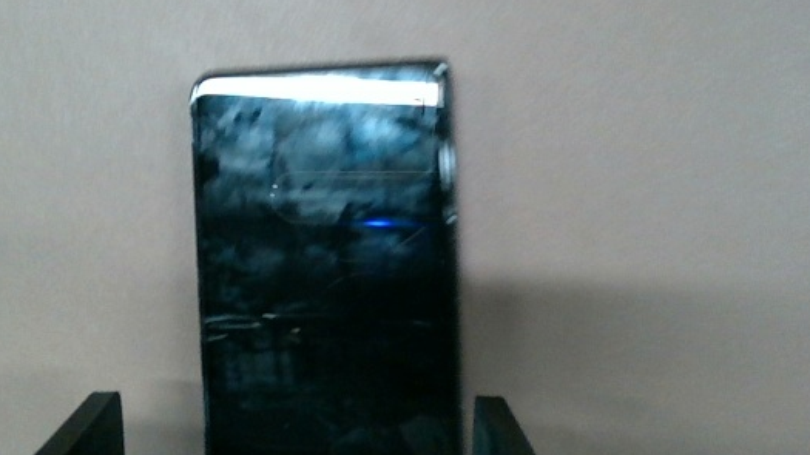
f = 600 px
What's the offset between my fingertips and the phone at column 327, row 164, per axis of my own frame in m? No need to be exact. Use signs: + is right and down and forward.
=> 0.01, -0.07, 0.01
